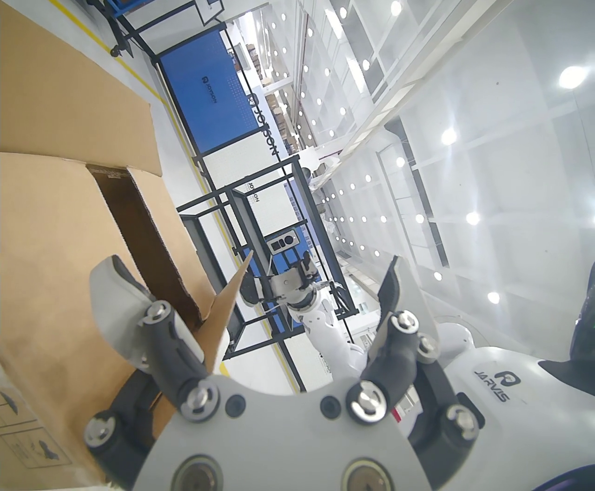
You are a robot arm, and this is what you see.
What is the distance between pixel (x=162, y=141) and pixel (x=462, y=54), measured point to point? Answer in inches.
179.8 inches
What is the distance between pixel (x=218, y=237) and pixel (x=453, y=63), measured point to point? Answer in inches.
180.8 inches
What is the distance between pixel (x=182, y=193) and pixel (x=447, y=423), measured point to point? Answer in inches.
106.3 inches
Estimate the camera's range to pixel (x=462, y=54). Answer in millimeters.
3146 millimeters
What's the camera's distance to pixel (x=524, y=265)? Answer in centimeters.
327.6 centimeters
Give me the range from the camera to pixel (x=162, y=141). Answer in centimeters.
236.4 centimeters
